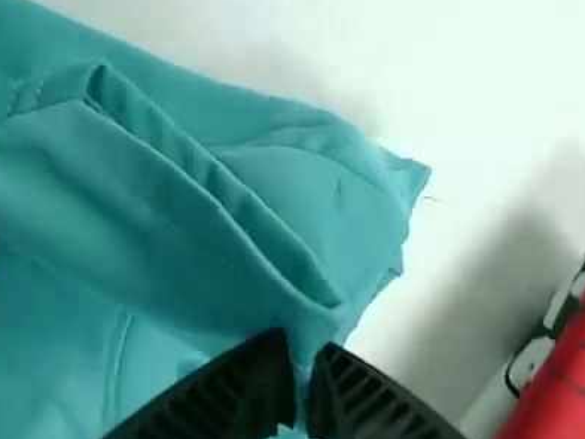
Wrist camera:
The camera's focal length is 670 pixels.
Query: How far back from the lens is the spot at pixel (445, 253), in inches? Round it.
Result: 9 in
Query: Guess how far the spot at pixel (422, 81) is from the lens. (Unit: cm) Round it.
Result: 23 cm
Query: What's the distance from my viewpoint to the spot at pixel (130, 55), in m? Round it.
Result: 0.21 m
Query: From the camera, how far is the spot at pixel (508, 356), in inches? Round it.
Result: 9 in
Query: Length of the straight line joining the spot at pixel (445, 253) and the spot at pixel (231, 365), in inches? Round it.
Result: 5 in
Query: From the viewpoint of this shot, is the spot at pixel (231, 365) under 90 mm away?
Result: Nope
